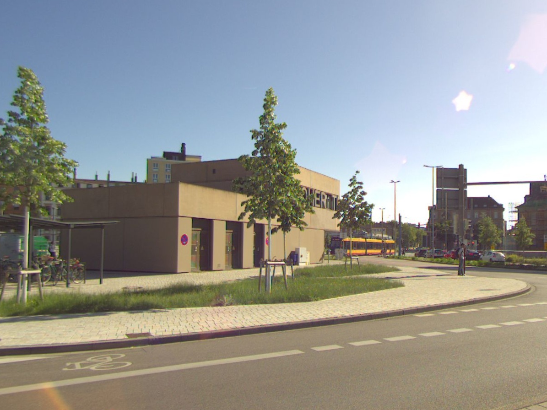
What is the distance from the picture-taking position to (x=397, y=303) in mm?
10165

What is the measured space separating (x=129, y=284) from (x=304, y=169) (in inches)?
892

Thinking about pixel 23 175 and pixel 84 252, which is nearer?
pixel 23 175

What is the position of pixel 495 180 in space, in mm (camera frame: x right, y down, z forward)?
(13215, -1455, 25755)

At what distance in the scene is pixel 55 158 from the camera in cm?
1217

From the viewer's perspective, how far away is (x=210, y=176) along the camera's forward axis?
113ft

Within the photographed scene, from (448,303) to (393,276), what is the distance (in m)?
9.81

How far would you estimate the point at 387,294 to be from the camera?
12293 mm

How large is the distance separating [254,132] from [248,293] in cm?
480

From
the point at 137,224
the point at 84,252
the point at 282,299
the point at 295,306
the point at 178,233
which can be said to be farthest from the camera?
the point at 84,252

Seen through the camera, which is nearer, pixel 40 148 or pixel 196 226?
pixel 40 148

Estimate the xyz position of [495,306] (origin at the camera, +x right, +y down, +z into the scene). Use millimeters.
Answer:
(5181, 2281, 9983)

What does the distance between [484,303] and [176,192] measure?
670 inches

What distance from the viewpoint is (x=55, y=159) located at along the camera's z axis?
40.0ft

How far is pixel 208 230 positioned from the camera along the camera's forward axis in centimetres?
2639

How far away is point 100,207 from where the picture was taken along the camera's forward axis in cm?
2667

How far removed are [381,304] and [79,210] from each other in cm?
2229

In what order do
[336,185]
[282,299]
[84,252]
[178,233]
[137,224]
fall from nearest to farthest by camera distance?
[282,299], [178,233], [137,224], [84,252], [336,185]

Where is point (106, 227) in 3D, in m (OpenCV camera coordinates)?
(-9.22, 1.24, 26.28)

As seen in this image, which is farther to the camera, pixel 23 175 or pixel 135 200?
pixel 135 200

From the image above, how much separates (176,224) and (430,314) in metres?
16.9

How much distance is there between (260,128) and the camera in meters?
13.9

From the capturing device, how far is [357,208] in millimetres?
26605
